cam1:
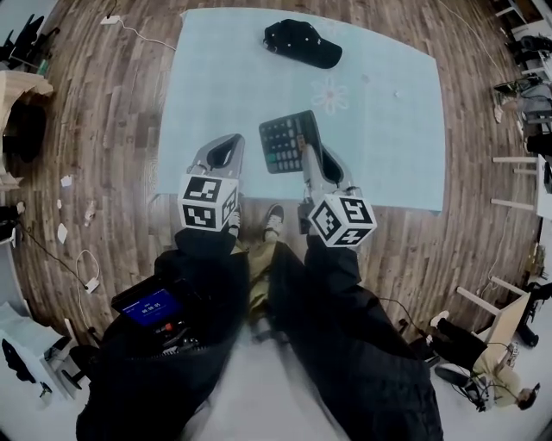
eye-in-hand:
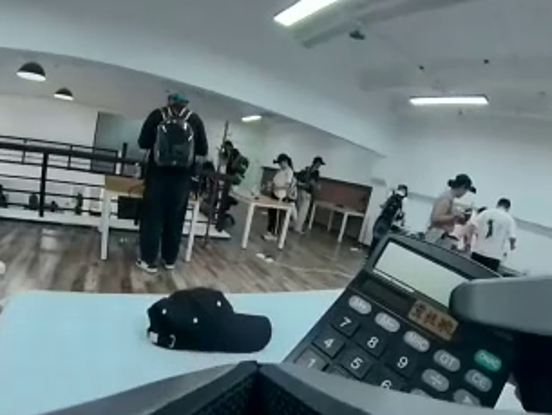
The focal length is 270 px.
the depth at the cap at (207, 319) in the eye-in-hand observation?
21.1 inches
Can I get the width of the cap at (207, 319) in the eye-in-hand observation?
5.5 inches
